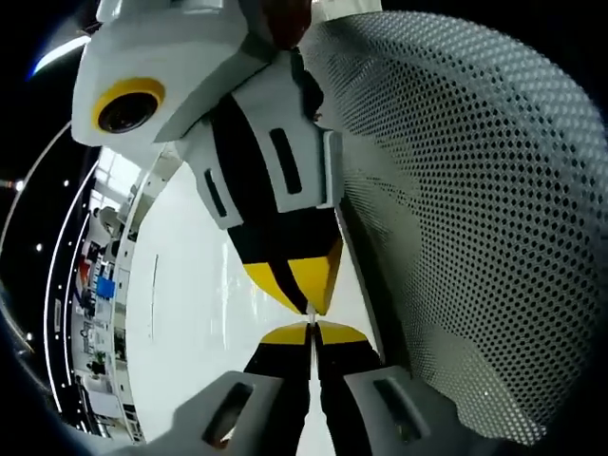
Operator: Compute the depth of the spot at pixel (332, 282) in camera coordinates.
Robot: 107 millimeters
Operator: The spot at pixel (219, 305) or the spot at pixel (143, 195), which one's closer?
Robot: The spot at pixel (219, 305)
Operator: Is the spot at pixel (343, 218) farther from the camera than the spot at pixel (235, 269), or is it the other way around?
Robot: The spot at pixel (235, 269)
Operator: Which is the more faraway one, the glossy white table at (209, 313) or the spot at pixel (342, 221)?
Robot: The glossy white table at (209, 313)
